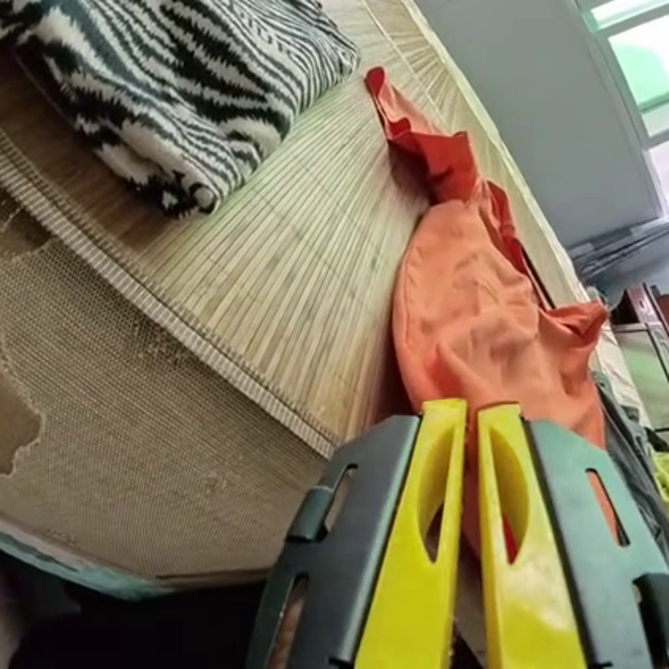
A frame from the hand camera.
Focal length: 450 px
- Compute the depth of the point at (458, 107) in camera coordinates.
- 1.106 metres.
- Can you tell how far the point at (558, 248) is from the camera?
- 1.735 metres.
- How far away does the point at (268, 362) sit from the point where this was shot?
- 0.206 metres.
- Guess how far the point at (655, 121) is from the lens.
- 2.034 metres.
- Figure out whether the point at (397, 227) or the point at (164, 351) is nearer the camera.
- The point at (164, 351).
